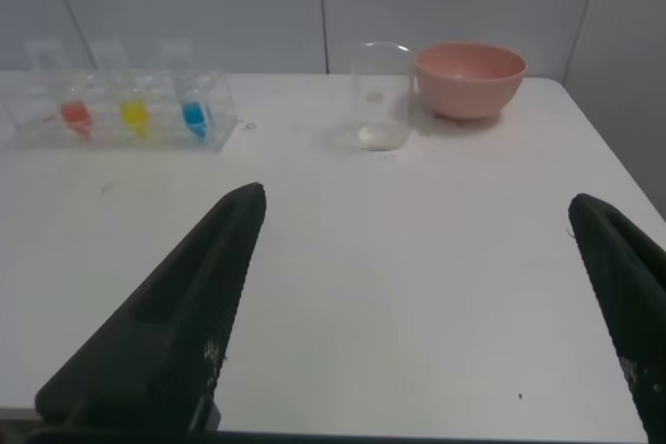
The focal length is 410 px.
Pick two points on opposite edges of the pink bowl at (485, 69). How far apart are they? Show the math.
True size ≈ 12.6 cm
Opposite edges: (417, 81), (520, 81)
Size in the image = 520 − 417 = 103 px
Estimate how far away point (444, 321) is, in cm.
31.6
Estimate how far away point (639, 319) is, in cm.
8.7
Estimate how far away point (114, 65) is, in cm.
69.3
